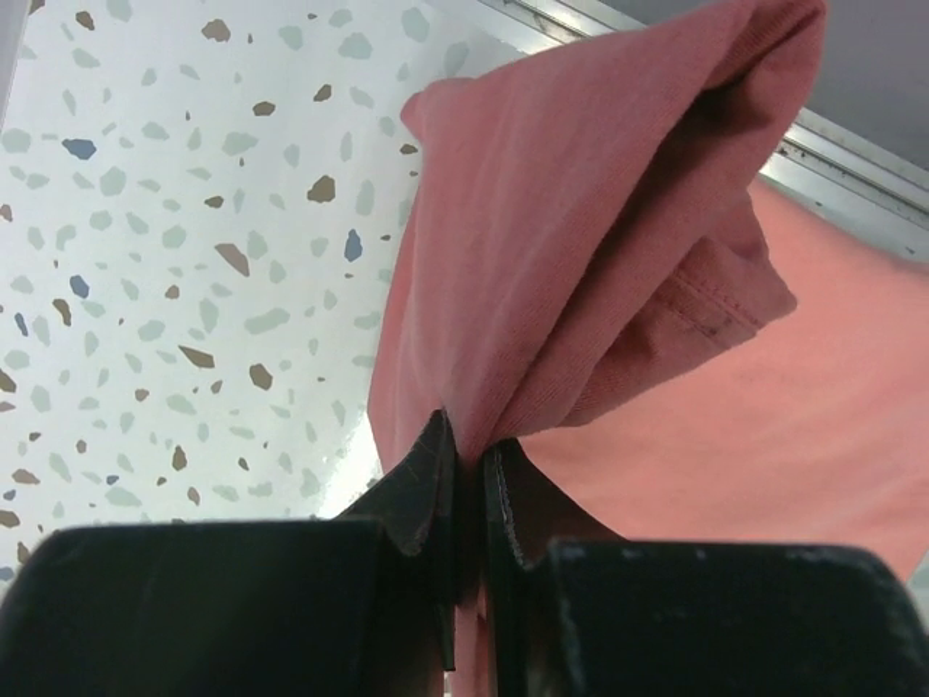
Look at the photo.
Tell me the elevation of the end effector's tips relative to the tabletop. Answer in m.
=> 0.221 meters
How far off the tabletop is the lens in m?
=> 0.362 meters
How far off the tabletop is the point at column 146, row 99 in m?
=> 0.000 meters
